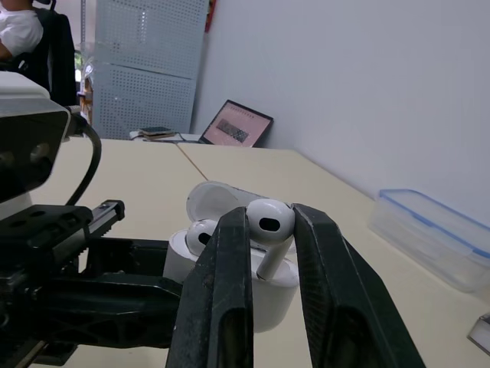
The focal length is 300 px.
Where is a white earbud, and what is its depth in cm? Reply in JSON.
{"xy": [271, 218], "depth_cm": 9.4}
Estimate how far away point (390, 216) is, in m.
0.56
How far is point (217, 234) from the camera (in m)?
0.08
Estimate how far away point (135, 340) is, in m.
0.10
